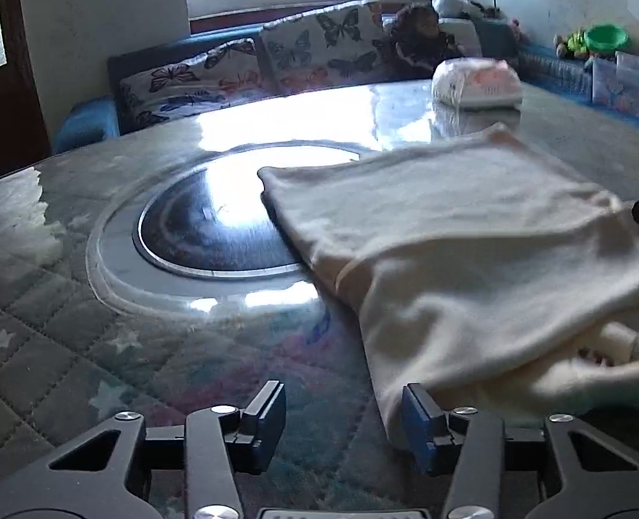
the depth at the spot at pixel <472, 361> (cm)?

17.9 centimetres

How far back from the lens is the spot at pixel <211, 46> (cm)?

175.1 centimetres

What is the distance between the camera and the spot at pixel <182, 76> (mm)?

1657 millimetres

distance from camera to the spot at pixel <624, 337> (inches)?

7.1 inches

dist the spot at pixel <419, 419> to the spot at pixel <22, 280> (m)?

0.335 metres

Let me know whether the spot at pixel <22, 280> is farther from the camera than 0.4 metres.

no

